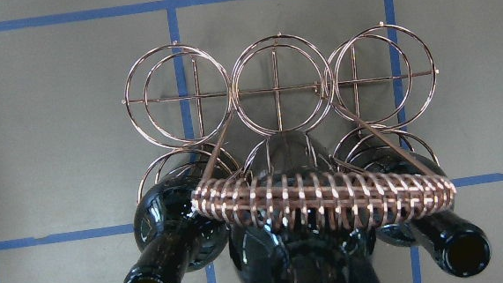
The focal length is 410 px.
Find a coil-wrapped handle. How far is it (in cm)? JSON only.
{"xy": [326, 190], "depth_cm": 13.9}
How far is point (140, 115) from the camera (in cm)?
44.8
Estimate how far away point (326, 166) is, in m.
0.220
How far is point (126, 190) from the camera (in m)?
0.455
